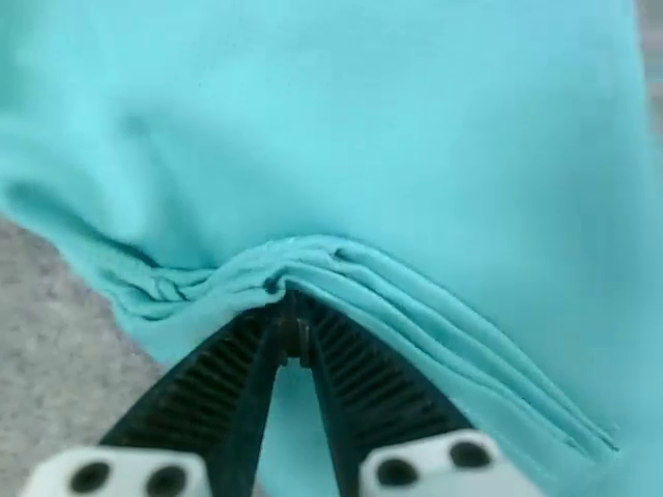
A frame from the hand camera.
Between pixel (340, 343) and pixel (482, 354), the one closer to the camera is pixel (340, 343).
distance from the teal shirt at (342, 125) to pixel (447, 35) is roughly 1.2 inches
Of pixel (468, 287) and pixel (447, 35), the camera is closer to pixel (447, 35).
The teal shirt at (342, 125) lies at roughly 4.4 inches from the camera.
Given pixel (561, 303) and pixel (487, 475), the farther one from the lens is pixel (561, 303).
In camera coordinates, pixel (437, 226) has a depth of 4.7 inches.
